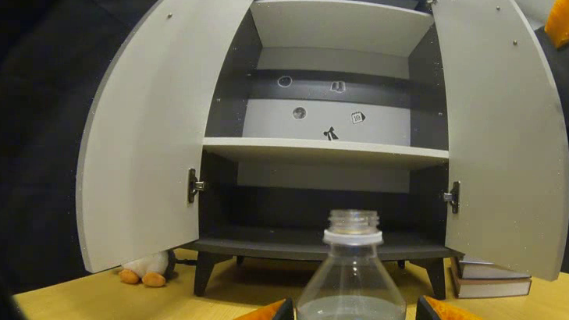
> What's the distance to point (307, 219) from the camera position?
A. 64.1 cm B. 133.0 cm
A
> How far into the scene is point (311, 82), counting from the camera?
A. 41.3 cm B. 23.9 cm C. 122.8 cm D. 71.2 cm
D
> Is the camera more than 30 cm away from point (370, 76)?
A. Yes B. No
A
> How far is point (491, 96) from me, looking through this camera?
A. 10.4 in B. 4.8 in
A
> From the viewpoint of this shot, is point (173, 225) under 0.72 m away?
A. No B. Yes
B
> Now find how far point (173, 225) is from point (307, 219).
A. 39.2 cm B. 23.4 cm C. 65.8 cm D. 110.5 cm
A
